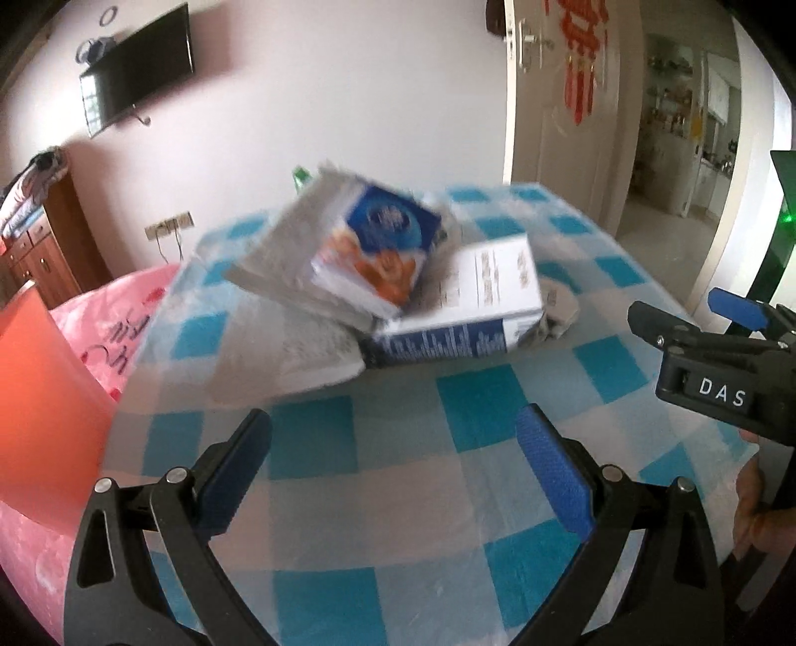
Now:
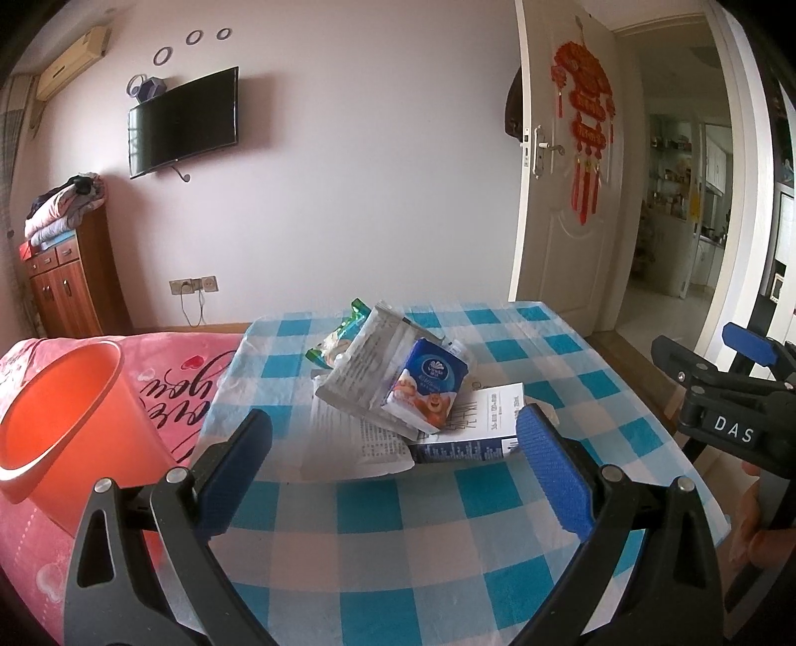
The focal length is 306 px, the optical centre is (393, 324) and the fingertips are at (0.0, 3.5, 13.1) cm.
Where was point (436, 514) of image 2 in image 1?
[409, 447]
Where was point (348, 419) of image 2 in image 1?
[273, 308]
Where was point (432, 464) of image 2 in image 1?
[399, 369]
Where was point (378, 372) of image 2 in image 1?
[310, 238]
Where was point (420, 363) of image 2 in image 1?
[364, 209]
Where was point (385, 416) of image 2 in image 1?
[322, 297]
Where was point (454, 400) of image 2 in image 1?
[423, 266]
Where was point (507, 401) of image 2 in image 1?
[507, 262]
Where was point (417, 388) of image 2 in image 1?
[361, 245]
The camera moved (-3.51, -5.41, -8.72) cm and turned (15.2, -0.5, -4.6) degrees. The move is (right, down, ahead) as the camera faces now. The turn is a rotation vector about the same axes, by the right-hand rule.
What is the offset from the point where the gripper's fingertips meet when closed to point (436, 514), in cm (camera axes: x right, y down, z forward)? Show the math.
Same point in image 1: (409, 447)
Lens distortion: too large to triangulate
Depth by eye ≈ 23.3 cm
Right of the camera ≈ 3.9 cm
Down from the camera ≈ 16.9 cm
Offset = (right, down, depth) - fingertips = (3.9, 16.9, 23.3) - (0.0, 3.5, 13.1) = (3.9, 13.4, 10.2) cm
Between the fingers? no
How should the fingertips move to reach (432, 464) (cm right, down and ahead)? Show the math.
Same point in image 1: (399, 369)
Lens distortion: too large to triangulate
Depth by eye ≈ 28.2 cm
Right of the camera ≈ 3.9 cm
Down from the camera ≈ 14.1 cm
Offset = (right, down, depth) - fingertips = (3.9, 14.1, 28.2) - (0.0, 3.5, 13.1) = (3.9, 10.6, 15.1) cm
Between the fingers? no
